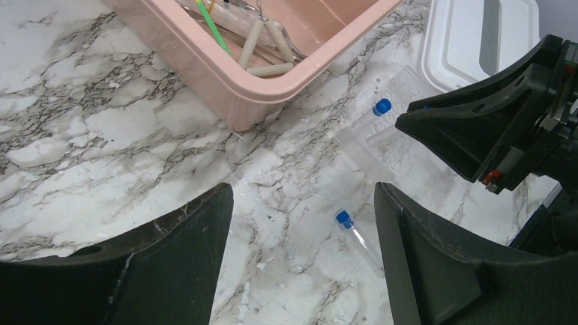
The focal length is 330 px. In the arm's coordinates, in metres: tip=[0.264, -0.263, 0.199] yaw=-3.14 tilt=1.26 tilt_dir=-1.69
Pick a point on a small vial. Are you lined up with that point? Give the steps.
Small vial: at (342, 218)
Where the gripper would land if lowered straight down: (245, 233)
Error right in the image ≈ 0.097 m
Error up in the image ≈ 0.018 m
Image right, in the arm's axes = (cos(yaw), sin(yaw)) = (cos(-3.14), sin(-3.14)) = (-1.000, -0.002)
Image up, in the arm's axes = (-sin(yaw), cos(yaw)) = (0.002, -1.000)
Move = error right * image right + error up * image up = 0.097 * (-1.000, -0.002) + 0.018 * (0.002, -1.000) = (-0.097, -0.018) m
Target = tip + move = (0.264, -0.263) + (-0.097, -0.018) = (0.167, -0.281) m
Distance to move = sqrt((-0.097)^2 + (-0.018)^2) = 0.099 m
Lined up (within 0.02 m)? 0.099 >= 0.02, so no
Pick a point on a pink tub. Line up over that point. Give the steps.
Pink tub: at (330, 1)
Where the gripper would land if lowered straight down: (245, 233)
Error right in the image ≈ 0.062 m
Error up in the image ≈ 0.245 m
Image right, in the arm's axes = (cos(yaw), sin(yaw)) = (cos(-3.14), sin(-3.14)) = (-1.000, -0.002)
Image up, in the arm's axes = (-sin(yaw), cos(yaw)) = (0.002, -1.000)
Move = error right * image right + error up * image up = 0.062 * (-1.000, -0.002) + 0.245 * (0.002, -1.000) = (-0.062, -0.245) m
Target = tip + move = (0.264, -0.263) + (-0.062, -0.245) = (0.202, -0.508) m
Distance to move = sqrt((-0.062)^2 + (-0.245)^2) = 0.253 m
Lined up to begin with (within 0.02 m)? 0.253 >= 0.02, so no
